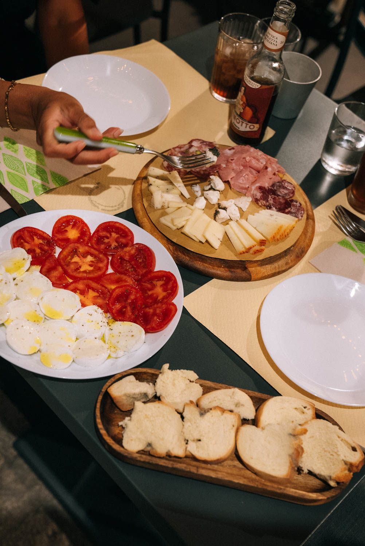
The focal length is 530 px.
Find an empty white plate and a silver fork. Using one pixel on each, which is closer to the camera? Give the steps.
Empty white plate: at (112, 91), depth ≈ 90.9 cm
Silver fork: at (133, 148), depth ≈ 71.2 cm
Depths: 71.2 < 90.9
Closer to the camera: silver fork
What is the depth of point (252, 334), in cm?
69.3
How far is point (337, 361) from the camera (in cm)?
67.0
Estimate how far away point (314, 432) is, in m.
0.591
